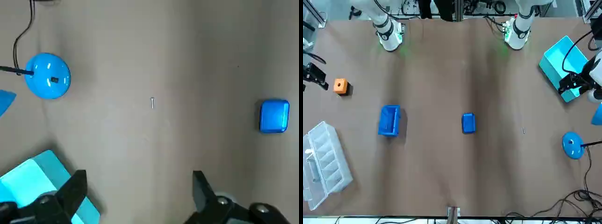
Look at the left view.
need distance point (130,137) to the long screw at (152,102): About 5.4 inches.
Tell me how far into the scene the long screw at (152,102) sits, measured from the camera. About 22.9 inches.
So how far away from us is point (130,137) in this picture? About 23.7 inches.
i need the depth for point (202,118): About 23.3 inches.
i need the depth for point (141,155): About 24.2 inches.
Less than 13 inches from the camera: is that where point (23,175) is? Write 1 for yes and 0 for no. 0
